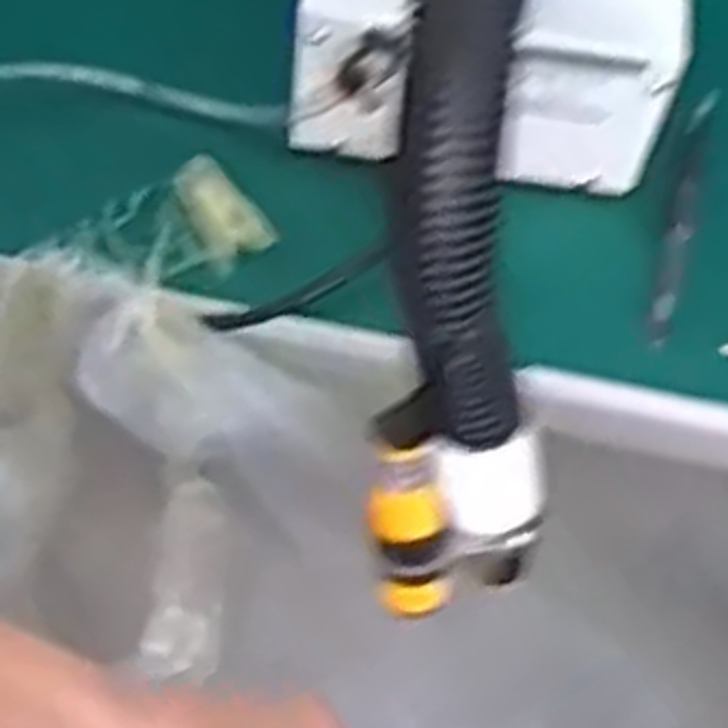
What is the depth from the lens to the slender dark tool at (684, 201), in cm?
68.1
